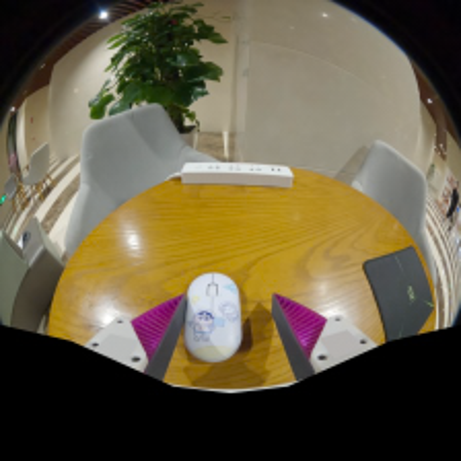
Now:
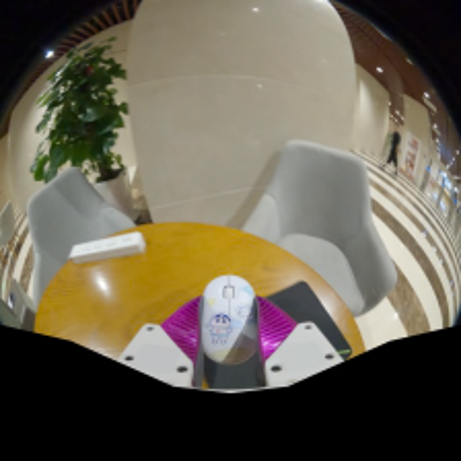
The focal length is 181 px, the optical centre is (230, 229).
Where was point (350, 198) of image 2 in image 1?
[413, 206]
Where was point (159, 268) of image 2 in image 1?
[317, 205]
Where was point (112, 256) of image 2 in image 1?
[252, 182]
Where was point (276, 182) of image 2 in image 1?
[365, 172]
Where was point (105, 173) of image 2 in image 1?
[178, 126]
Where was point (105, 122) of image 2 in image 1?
[197, 72]
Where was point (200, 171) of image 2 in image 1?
[302, 142]
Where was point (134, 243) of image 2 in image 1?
[287, 175]
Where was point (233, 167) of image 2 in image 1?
[329, 148]
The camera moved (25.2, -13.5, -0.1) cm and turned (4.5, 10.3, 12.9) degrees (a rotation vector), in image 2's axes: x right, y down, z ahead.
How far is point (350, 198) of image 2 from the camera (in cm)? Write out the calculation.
Same point in image 1: (413, 206)
Lens distortion: too large to triangulate
Depth by eye: about 75.2 cm
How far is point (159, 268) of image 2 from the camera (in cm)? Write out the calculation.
Same point in image 1: (317, 205)
Lens distortion: too large to triangulate
Depth by eye: about 36.0 cm
